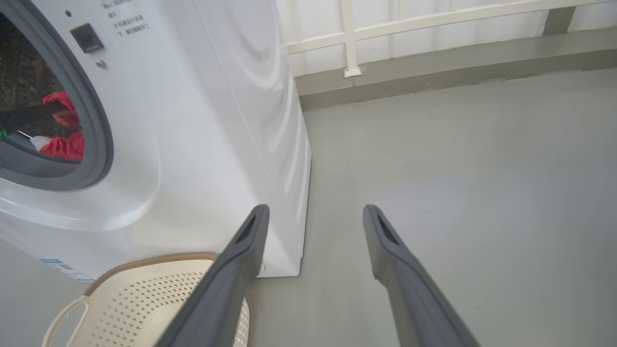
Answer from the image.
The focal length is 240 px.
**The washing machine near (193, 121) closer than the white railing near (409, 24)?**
Yes.

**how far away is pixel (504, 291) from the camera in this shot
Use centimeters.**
41.0 cm.

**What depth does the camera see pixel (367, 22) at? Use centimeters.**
97.9 cm.

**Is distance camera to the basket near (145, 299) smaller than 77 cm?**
Yes.

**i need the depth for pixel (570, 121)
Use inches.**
26.5 in.

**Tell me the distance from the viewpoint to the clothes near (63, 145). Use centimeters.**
38.1 cm.

